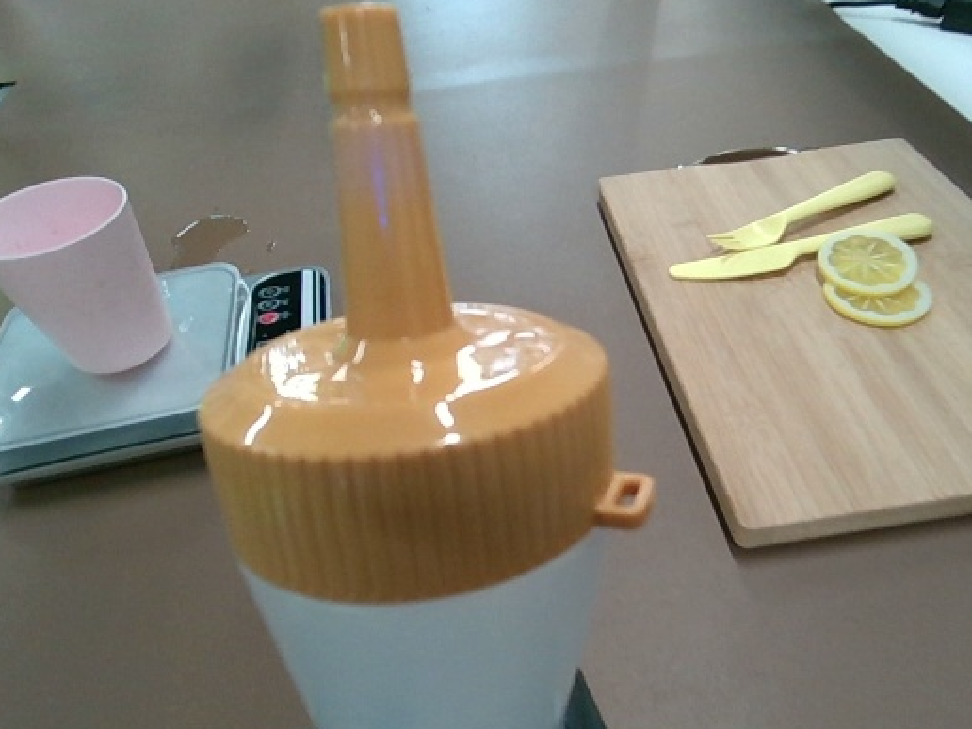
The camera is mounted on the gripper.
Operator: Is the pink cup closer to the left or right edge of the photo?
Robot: left
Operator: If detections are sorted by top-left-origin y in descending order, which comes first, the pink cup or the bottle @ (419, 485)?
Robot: the bottle
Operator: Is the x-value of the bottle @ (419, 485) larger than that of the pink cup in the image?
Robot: yes
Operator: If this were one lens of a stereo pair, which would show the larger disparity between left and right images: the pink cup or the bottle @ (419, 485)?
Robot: the bottle
